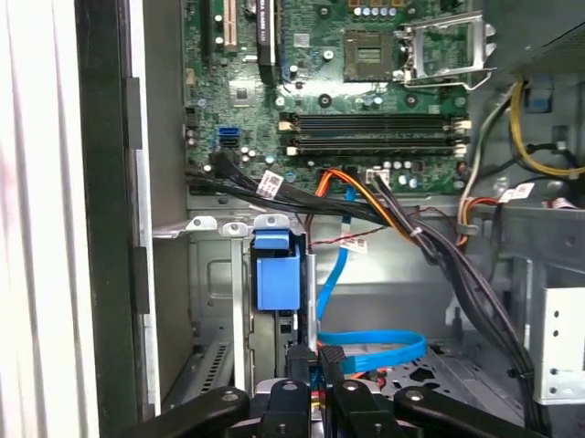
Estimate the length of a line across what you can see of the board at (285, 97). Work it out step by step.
Physical size ~ 24.5 cm
Edge pixels: (185, 97), (467, 97)
Size in pixels = 467 - 185 = 282 px
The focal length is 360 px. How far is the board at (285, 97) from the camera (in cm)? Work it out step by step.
Distance from the camera = focal length * physical size / size in pixels = 360 * 24.5 / 282 = 31.3 cm
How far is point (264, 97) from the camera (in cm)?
31.1
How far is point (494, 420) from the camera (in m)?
0.10
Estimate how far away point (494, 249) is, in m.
0.26
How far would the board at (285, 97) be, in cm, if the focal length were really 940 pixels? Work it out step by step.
Distance from the camera = focal length * physical size / size in pixels = 940 * 24.5 / 282 = 81.7 cm
